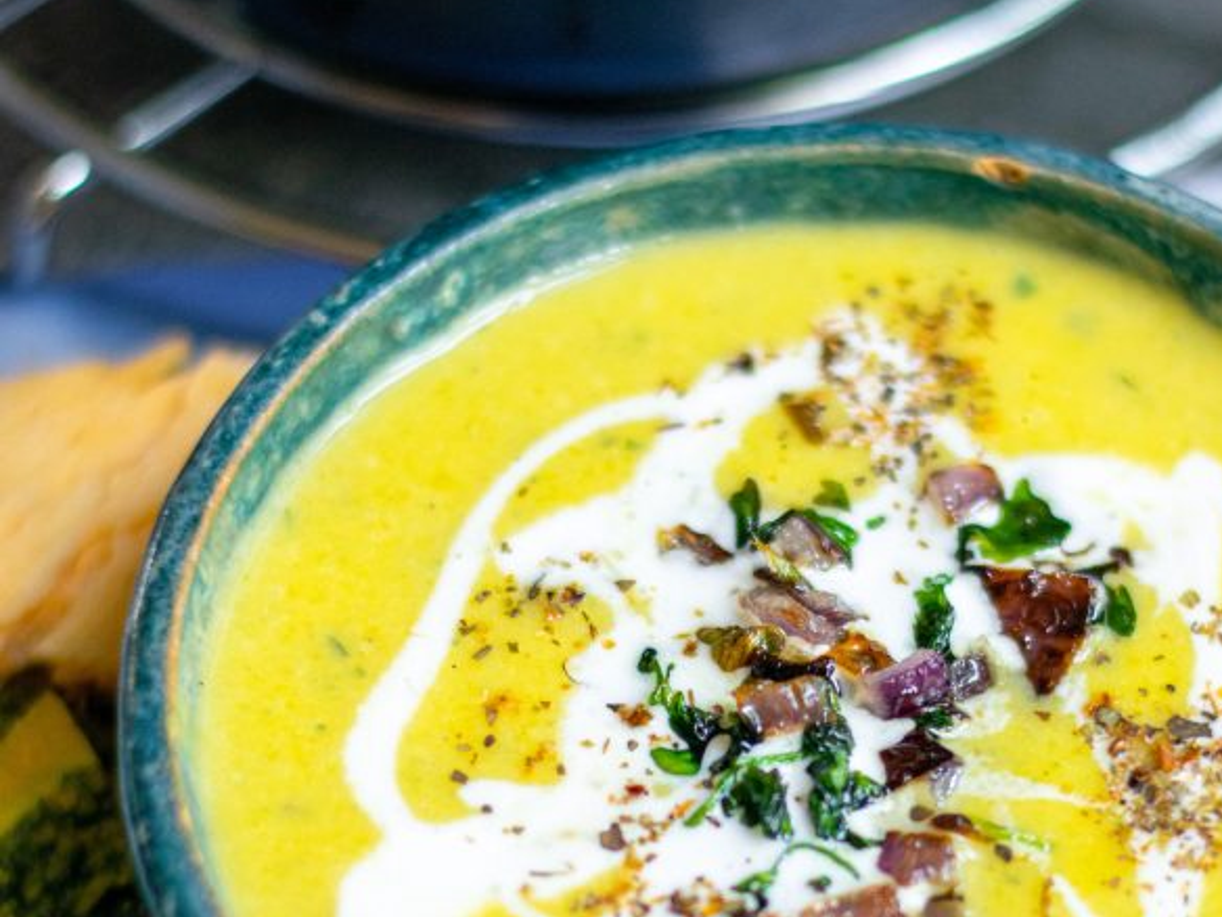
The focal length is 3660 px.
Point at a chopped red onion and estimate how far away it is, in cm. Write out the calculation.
Position in the image: (1043, 618)
Endpoints: (1022, 570), (1064, 675)
Span in the image = √((1064 - 1022)² + (675 - 570)²) = 113 px
True span ≈ 1.3 cm
Distance from the camera = focal length · true span / span in the image = 3660 · 1.3 / 113 = 42.1 cm
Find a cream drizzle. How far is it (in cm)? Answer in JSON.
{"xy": [716, 857], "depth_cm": 39.8}
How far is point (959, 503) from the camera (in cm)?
42.9
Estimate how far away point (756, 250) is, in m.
0.457
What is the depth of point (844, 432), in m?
0.439
